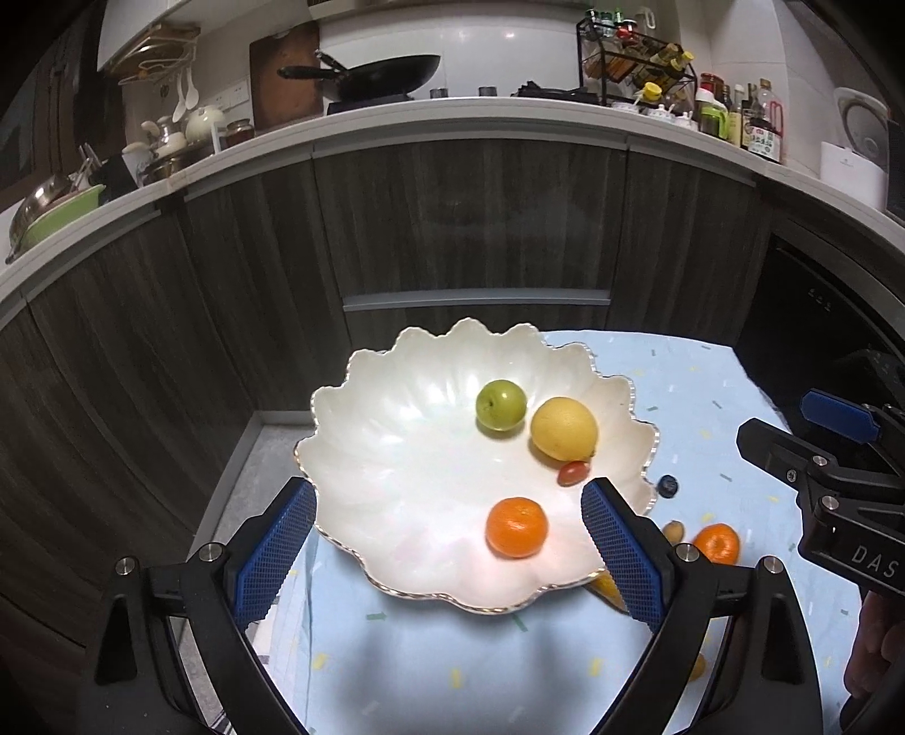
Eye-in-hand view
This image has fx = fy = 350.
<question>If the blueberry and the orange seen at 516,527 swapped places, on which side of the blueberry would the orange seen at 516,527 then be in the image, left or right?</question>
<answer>right</answer>
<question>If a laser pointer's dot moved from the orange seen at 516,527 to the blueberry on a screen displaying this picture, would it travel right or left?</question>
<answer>right</answer>
